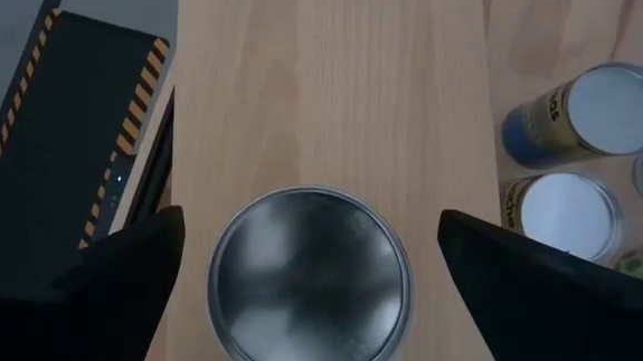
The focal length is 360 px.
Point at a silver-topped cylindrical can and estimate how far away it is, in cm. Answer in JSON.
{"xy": [579, 124], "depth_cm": 25.6}
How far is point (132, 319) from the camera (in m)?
0.075
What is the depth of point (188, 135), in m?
0.227
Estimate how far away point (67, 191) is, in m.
1.283
